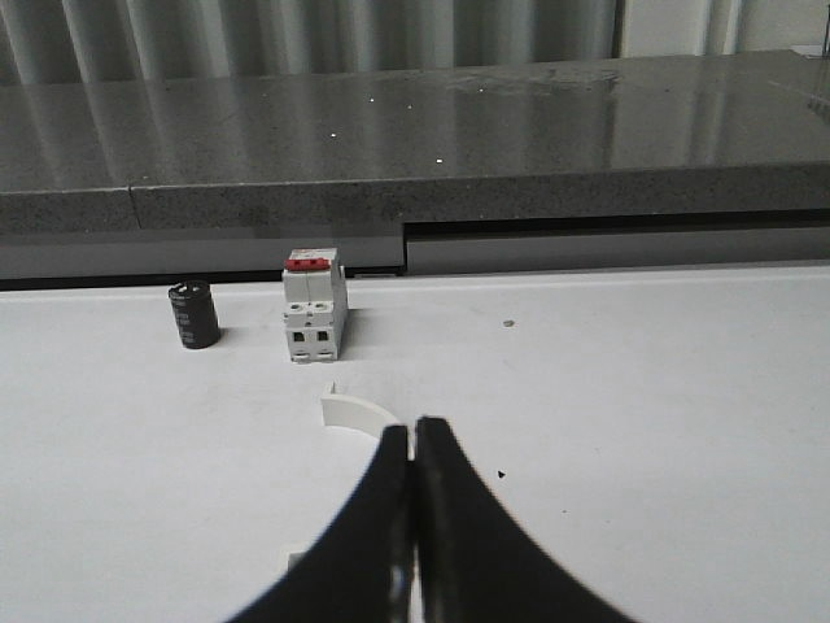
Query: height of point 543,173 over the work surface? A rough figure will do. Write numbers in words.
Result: Ten centimetres
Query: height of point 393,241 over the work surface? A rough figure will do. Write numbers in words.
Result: Three centimetres
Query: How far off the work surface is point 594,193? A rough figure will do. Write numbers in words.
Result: Eight centimetres
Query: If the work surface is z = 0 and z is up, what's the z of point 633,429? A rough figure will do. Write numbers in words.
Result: Zero centimetres
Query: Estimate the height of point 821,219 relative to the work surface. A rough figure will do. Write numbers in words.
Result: Four centimetres
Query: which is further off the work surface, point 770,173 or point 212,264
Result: Point 770,173
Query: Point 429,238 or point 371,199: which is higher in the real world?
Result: Point 371,199
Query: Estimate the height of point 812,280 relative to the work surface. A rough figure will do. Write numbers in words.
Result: Zero centimetres
